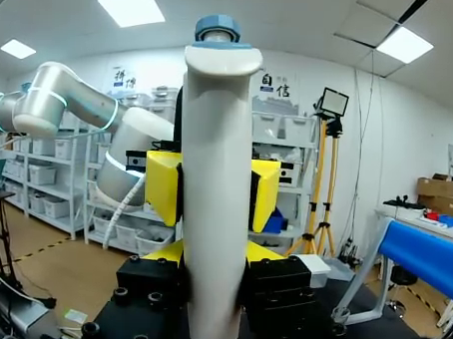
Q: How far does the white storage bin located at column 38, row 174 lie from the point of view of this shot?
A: 215.4 cm
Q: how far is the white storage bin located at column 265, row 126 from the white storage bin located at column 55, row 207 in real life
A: 278.4 cm
